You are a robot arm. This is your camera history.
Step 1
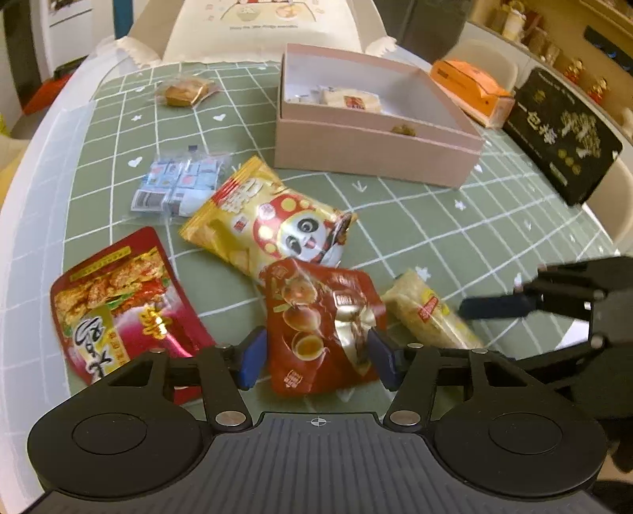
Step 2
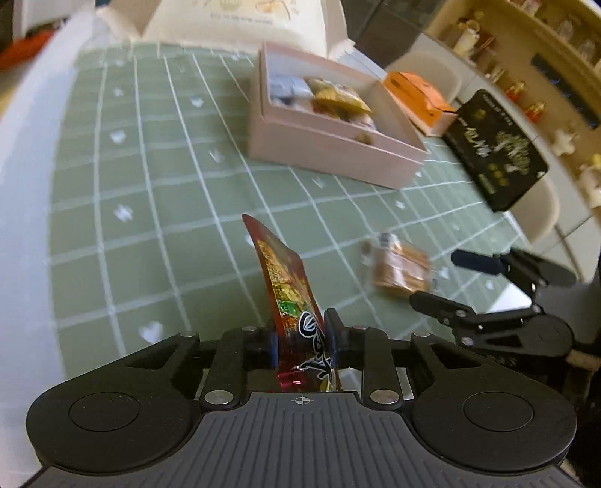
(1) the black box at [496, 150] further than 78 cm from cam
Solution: no
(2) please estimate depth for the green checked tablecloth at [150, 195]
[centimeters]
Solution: 20.8
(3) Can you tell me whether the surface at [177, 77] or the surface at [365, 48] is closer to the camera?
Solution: surface at [177, 77]
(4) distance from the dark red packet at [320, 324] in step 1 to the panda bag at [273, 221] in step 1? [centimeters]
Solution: 7.4
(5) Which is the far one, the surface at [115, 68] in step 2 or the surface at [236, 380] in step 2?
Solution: surface at [115, 68] in step 2
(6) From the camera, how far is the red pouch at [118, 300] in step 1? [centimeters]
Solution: 15.1
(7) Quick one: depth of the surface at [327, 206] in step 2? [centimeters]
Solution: 27.8
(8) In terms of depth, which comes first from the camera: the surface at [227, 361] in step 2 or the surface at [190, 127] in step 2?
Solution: surface at [227, 361] in step 2
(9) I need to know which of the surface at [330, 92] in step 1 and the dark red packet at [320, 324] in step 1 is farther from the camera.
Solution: surface at [330, 92] in step 1
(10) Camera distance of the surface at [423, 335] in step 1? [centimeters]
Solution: 17.2
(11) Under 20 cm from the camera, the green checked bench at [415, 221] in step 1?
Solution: no
